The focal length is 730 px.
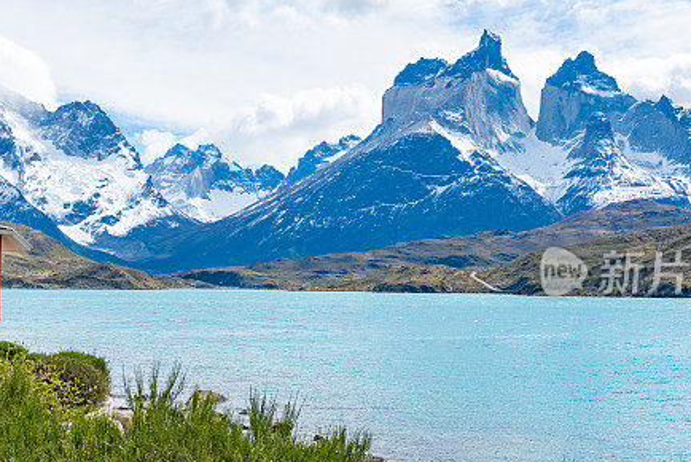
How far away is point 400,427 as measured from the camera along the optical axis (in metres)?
31.6

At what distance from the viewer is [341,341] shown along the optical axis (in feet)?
250

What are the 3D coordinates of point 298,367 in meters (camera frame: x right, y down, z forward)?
(-3.43, 9.82, 51.54)

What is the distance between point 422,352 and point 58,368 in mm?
47601

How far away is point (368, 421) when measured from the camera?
107 ft

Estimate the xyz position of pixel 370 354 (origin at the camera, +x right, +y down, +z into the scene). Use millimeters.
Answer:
(2032, 10901, 63799)

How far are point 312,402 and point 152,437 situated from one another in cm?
2746

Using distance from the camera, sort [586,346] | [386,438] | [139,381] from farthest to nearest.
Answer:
[586,346] > [386,438] > [139,381]

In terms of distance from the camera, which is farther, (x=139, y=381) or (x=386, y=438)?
(x=386, y=438)

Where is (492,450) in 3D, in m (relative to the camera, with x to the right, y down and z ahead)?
(5.50, 8.34, 27.96)

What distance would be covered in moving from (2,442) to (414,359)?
181ft

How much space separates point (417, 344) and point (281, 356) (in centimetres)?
2054

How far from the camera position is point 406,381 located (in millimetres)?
47120

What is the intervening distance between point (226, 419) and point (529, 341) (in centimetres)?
7500

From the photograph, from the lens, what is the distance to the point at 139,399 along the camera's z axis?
980cm

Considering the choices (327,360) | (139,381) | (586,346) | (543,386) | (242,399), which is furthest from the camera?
(586,346)

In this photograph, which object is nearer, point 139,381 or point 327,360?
point 139,381

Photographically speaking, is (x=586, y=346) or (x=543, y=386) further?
(x=586, y=346)

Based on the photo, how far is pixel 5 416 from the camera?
27.3 ft

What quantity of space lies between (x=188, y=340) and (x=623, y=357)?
4073cm

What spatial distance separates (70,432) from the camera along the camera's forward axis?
8733 millimetres

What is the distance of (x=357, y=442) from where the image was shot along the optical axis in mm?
12699

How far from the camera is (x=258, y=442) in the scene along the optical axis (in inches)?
399
